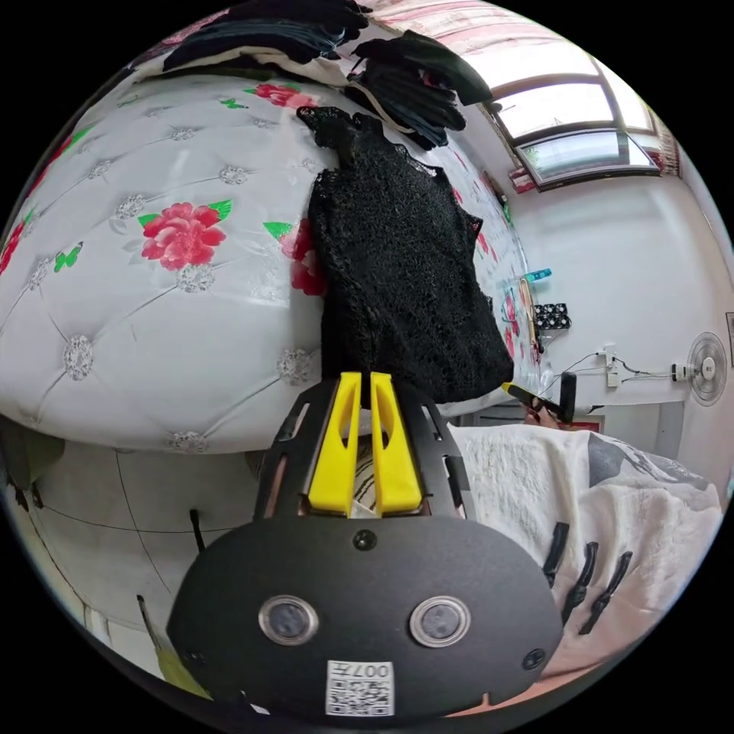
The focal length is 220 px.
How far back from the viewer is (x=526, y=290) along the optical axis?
1.153m

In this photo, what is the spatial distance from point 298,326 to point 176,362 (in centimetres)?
10.8

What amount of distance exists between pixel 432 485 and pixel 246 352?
15.9 cm

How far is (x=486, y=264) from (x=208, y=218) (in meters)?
0.776

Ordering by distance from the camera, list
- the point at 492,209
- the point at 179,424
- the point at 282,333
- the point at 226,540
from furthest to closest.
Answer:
the point at 492,209, the point at 282,333, the point at 179,424, the point at 226,540

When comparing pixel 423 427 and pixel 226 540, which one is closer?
pixel 226 540

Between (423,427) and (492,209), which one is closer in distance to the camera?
(423,427)

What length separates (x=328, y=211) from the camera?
0.199 metres

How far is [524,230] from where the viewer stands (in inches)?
55.18

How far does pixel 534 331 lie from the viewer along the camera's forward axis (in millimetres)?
1168

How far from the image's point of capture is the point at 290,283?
18.4 centimetres

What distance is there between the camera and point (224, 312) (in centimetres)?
14.4

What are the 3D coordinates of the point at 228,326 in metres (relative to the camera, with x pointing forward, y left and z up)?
(0.146, 0.111, 0.037)

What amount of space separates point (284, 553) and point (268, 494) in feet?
0.077

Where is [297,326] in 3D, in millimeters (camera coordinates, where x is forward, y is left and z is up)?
(186, 65, 42)

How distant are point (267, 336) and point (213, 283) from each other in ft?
0.213

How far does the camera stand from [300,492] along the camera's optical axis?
0.200ft

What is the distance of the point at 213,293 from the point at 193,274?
0.025m

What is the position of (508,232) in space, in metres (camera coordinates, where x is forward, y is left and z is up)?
(1.268, -1.085, 1.113)

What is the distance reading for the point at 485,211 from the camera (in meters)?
0.850

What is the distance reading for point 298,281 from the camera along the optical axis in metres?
0.190

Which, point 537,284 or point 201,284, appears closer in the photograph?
point 201,284

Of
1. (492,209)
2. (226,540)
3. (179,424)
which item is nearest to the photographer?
(226,540)
